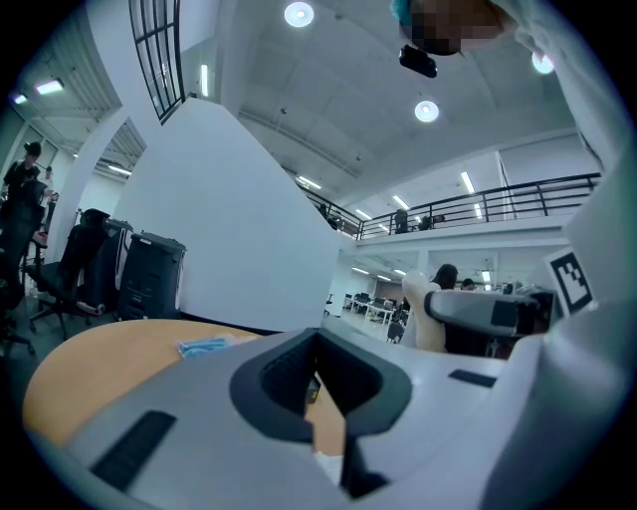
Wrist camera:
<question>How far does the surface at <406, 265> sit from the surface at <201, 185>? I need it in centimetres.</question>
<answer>The direct distance between the surface at <201, 185> and the surface at <406, 265> works out to 579 cm.</answer>
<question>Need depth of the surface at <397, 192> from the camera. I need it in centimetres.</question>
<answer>From the look of it, the surface at <397, 192> is 466 cm from the camera.</answer>
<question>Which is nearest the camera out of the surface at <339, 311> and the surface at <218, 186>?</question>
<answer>The surface at <339, 311> and the surface at <218, 186> differ in depth, and the closer of them is the surface at <218, 186>.</answer>
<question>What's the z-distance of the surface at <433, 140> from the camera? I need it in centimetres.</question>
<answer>Looking through the camera, the surface at <433, 140> is about 267 cm away.</answer>
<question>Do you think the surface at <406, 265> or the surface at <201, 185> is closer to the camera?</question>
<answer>Looking at the surface at <406, 265> and the surface at <201, 185>, what sits nearer the lens is the surface at <201, 185>.</answer>
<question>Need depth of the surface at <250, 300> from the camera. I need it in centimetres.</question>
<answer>The estimated depth of the surface at <250, 300> from the camera is 200 cm.</answer>
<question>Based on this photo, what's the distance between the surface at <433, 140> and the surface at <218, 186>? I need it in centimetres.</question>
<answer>Straight-line distance, the surface at <433, 140> to the surface at <218, 186>: 475 cm.</answer>
